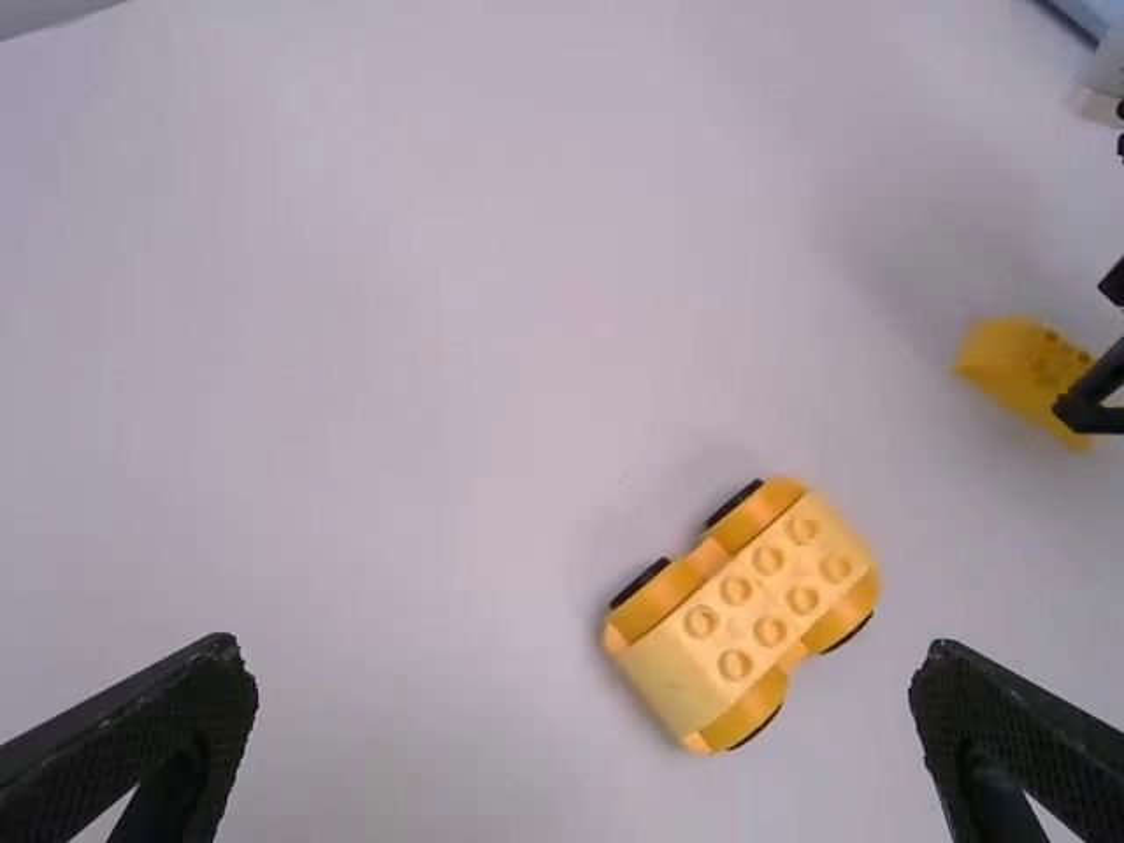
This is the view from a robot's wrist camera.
**What gripper opening do I need for the yellow car near <747, 606>? No need to be exact. Use a full sentence.**
The physical width of the yellow car near <747, 606> comes out to 5 centimetres.

**What would the yellow car near <747, 606> measure tip to tip? No need to be exact. Use a full sentence.**
The longest visible dimension of the yellow car near <747, 606> is 9 centimetres.

**How far off is the yellow car near <747, 606> from whoever took this picture? No need to be exact. Use a full sentence.**
The camera is separated from the yellow car near <747, 606> by 21 centimetres.

